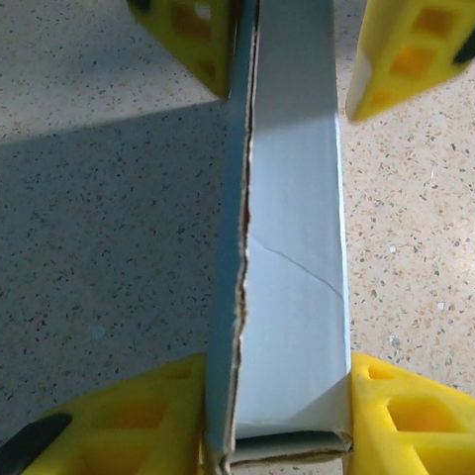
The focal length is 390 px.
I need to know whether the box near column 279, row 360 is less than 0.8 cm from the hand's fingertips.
no

